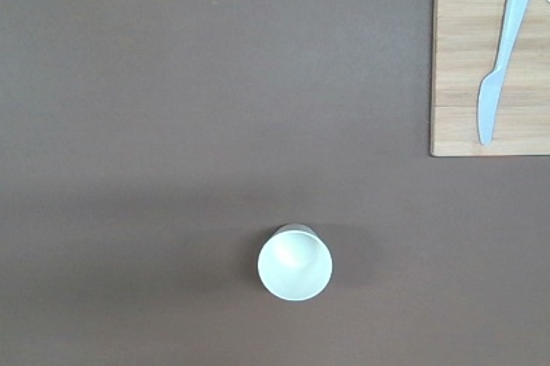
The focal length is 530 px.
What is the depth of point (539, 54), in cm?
57.4
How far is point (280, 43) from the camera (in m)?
0.58
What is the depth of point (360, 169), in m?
0.61
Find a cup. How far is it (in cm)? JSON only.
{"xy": [295, 263], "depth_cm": 57.2}
